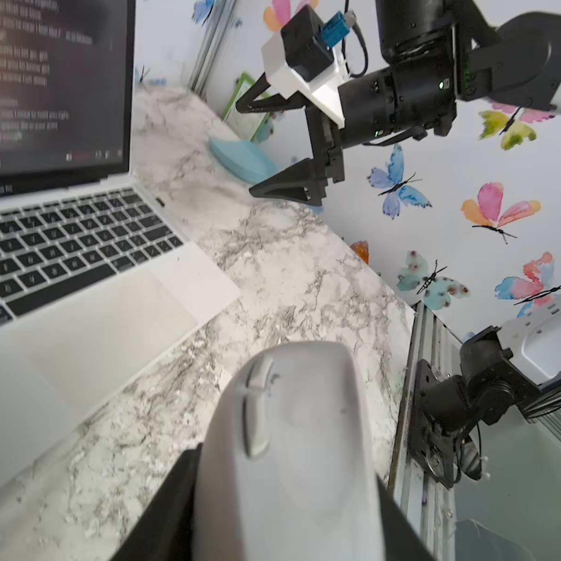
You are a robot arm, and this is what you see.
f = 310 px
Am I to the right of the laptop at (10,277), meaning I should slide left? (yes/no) Yes
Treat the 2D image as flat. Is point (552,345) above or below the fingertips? Above
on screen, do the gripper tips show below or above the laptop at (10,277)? Below
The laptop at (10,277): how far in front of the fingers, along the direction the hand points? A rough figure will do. 17 cm
